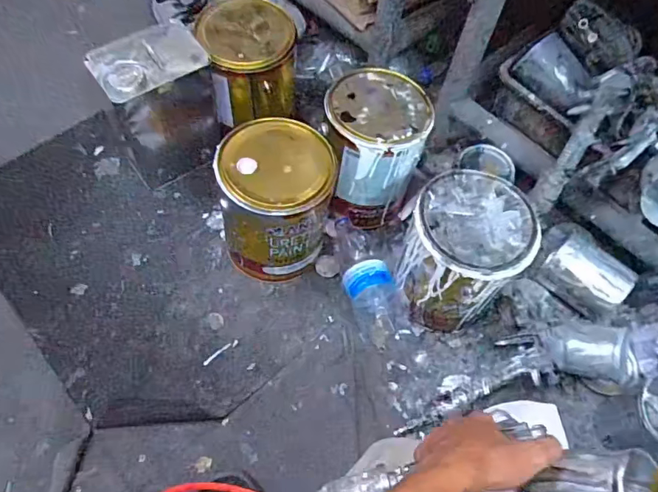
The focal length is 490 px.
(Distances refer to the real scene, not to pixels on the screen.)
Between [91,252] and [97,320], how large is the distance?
12.4 centimetres

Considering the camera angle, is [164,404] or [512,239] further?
[164,404]

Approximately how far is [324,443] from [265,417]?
9.0cm

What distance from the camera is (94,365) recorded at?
0.713m

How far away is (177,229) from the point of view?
2.716 ft

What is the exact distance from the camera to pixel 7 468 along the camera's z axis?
2.097ft

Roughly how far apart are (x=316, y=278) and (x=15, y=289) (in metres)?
0.468

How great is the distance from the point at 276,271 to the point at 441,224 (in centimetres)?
26.7

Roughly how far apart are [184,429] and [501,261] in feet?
1.592

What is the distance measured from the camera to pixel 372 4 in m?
0.836

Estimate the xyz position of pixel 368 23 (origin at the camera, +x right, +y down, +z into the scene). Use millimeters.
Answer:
(70, -394, 863)

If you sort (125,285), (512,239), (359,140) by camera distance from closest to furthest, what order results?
1. (512,239)
2. (359,140)
3. (125,285)

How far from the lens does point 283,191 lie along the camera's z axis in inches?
25.17

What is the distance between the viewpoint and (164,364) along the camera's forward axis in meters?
0.720

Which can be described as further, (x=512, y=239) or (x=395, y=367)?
(x=395, y=367)

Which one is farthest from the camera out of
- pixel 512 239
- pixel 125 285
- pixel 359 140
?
pixel 125 285

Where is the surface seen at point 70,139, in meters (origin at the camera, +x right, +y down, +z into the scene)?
(-0.463, -0.191, 0.874)

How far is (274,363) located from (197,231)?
0.260m

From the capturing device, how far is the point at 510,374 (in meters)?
0.678

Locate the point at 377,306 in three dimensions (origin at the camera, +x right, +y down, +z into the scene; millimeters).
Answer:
(74, 93, 753)

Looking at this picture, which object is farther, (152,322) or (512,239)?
(152,322)

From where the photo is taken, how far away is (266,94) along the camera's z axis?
0.806 m

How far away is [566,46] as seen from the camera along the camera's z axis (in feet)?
2.314
